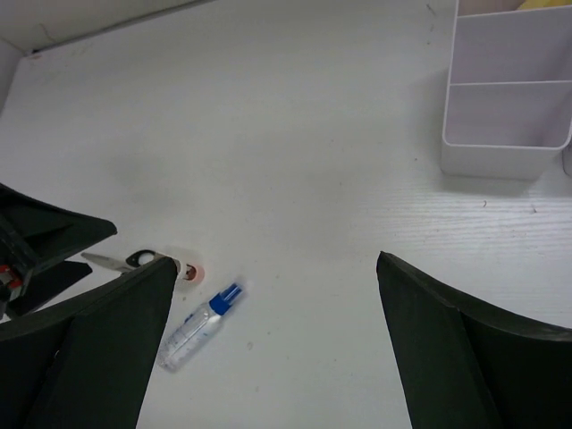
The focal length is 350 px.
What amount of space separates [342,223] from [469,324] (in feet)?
1.07

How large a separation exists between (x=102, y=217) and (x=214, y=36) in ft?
1.10

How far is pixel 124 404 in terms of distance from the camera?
0.340ft

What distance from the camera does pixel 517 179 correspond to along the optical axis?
34.7cm

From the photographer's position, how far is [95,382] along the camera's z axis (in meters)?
0.09

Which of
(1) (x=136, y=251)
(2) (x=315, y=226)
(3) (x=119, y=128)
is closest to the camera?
(2) (x=315, y=226)

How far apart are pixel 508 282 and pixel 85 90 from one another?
72.3 centimetres

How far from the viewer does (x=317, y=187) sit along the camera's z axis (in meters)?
0.42

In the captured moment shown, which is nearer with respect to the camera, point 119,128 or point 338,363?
point 338,363

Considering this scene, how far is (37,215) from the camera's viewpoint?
0.28 metres

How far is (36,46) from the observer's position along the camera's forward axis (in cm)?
77.7

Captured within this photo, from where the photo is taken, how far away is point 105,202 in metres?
0.54

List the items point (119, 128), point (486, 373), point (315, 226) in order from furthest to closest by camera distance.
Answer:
point (119, 128) → point (315, 226) → point (486, 373)

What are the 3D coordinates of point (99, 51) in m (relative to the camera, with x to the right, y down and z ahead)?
(-0.358, -0.315, 0.664)

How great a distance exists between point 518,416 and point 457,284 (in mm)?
307

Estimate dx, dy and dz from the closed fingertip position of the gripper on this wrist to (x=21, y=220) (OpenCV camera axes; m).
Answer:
(-0.197, -0.017, 0.116)

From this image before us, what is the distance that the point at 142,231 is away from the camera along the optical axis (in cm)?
50.1

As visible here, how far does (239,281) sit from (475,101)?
0.31 meters

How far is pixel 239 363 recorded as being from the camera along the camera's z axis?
0.40 metres

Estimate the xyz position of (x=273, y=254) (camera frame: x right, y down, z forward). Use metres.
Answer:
(-0.017, 0.044, 0.420)

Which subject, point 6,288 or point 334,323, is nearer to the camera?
point 6,288

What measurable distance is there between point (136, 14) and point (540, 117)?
0.69m

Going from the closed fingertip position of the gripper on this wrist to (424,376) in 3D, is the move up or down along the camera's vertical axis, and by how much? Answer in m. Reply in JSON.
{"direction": "down", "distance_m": 0.026}

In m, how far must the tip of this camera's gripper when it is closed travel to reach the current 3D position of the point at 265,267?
0.27

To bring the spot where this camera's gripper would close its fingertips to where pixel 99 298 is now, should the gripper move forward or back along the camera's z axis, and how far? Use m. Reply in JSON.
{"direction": "back", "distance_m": 0.053}

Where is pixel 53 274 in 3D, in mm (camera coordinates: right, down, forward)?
(-237, 58, 353)

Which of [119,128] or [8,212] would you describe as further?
[119,128]
